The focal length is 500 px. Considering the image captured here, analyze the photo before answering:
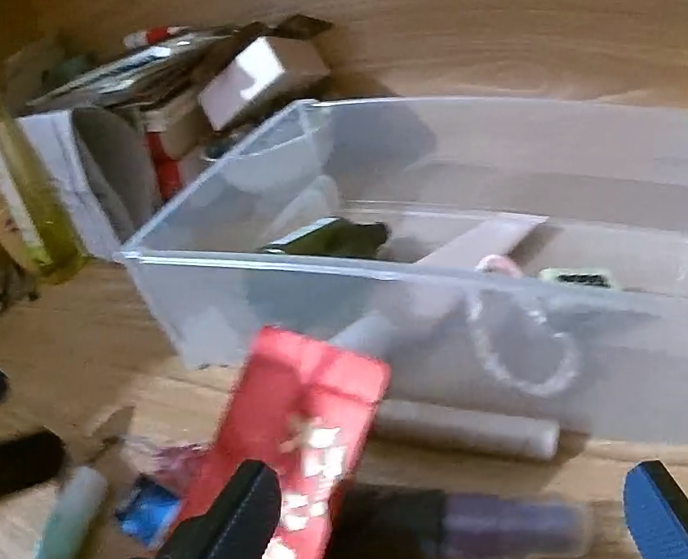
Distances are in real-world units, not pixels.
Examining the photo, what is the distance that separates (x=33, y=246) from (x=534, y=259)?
39.6 centimetres

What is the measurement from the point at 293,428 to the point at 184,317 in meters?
0.113

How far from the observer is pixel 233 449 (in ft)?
0.490

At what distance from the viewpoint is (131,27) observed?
1.387 ft

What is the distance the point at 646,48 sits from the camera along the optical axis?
0.273 meters

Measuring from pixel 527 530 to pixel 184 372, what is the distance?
194 mm

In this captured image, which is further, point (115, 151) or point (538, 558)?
point (115, 151)

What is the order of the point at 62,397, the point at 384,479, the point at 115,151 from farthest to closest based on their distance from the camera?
the point at 115,151 → the point at 62,397 → the point at 384,479

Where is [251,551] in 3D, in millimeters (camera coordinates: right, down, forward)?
(-20, 51, 86)

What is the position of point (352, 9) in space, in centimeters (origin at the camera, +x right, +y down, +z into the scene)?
(-0.3, -20.6, 34.6)

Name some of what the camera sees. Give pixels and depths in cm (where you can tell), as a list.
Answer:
- pale cylinder [467,433]: 17.3 cm
- purple marker [499,527]: 13.3 cm
- dark bottle [328,241]: 25.0 cm
- red packet [287,499]

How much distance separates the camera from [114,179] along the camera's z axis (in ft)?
1.122

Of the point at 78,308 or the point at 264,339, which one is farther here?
the point at 78,308

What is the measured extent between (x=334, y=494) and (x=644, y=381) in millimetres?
104

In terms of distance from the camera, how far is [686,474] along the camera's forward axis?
142 mm

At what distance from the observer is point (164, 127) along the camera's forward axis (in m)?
0.345

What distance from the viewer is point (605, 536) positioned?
136 millimetres

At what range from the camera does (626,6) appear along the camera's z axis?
263mm
